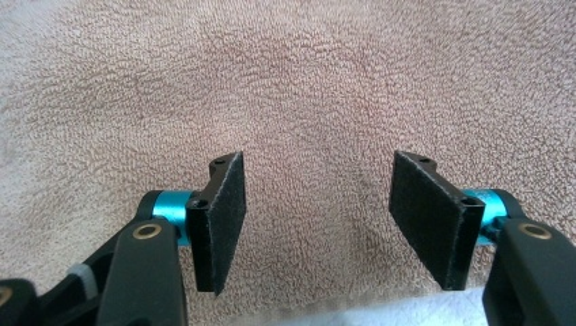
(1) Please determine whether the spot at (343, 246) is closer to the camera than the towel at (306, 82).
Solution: yes
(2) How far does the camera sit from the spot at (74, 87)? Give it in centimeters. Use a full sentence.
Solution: The spot at (74, 87) is at a depth of 18.7 cm.
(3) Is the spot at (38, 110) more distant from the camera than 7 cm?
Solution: yes
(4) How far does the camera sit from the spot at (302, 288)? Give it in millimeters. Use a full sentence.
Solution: From the viewpoint of this photo, the spot at (302, 288) is 139 mm away.
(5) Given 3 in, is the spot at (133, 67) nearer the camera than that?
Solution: no
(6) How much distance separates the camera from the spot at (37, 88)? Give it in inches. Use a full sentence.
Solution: In this image, the depth of the spot at (37, 88) is roughly 7.5 in.
